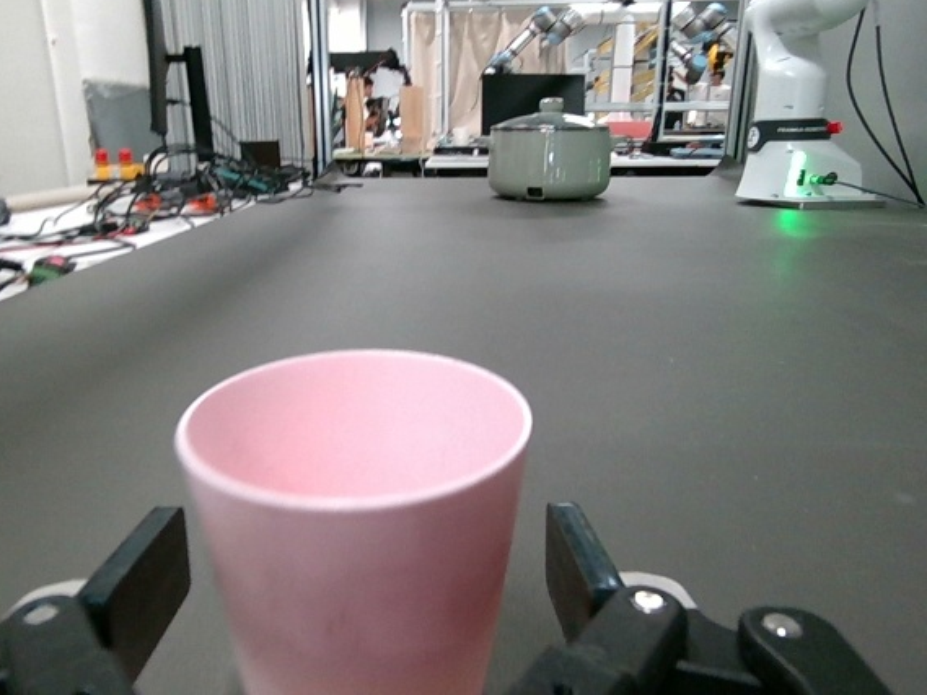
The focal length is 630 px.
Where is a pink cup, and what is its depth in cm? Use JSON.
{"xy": [352, 474], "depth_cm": 15.8}
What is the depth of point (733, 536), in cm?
22.3
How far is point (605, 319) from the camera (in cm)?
48.0
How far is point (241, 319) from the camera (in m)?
0.493
